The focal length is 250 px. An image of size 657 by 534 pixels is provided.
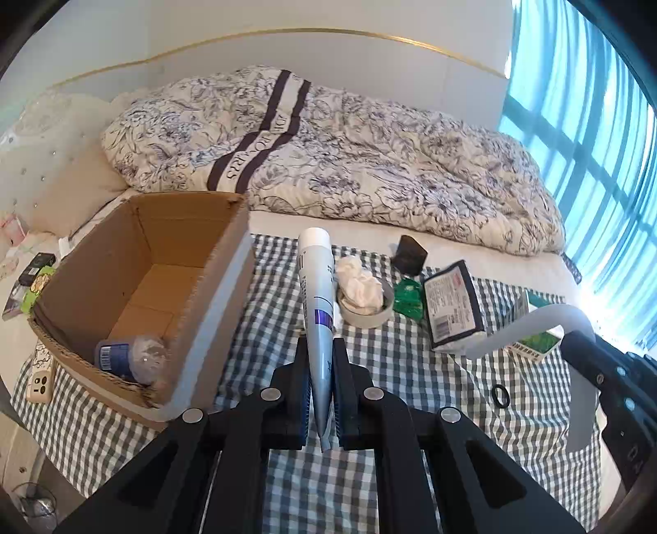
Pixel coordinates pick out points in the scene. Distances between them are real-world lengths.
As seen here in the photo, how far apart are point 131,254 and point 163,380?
310 mm

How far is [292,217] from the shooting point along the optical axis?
556mm

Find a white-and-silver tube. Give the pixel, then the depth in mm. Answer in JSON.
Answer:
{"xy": [314, 288], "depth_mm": 115}

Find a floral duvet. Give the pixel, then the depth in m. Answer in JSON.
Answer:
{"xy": [349, 156], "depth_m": 0.667}

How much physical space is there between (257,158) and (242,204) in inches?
15.44

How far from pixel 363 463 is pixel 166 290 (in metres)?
0.38

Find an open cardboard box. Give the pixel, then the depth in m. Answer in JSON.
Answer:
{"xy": [218, 304], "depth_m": 0.237}

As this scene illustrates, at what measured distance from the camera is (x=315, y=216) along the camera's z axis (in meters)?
0.56

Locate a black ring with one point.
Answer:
[501,397]

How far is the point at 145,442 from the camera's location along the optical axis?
0.20 metres

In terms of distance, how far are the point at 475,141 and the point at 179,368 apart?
0.91 meters

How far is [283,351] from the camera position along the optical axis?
0.32 metres

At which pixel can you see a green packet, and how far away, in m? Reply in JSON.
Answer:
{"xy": [409, 298], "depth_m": 0.373}

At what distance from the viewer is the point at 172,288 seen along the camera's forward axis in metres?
0.37

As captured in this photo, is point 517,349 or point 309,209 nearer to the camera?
point 517,349

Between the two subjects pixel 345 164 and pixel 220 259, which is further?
pixel 345 164

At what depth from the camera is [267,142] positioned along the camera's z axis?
66.6cm

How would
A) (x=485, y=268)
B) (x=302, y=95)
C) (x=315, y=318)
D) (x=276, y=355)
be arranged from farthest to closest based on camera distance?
(x=302, y=95)
(x=485, y=268)
(x=276, y=355)
(x=315, y=318)

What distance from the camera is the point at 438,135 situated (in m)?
0.64

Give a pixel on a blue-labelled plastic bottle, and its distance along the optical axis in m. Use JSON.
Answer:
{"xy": [132, 357], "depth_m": 0.217}

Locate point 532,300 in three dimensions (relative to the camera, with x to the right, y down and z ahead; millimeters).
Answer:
(348, 30, 301)

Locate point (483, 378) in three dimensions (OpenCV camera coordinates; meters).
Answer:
(0.239, 0.141, 0.292)

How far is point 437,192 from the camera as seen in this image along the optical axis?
1.747ft
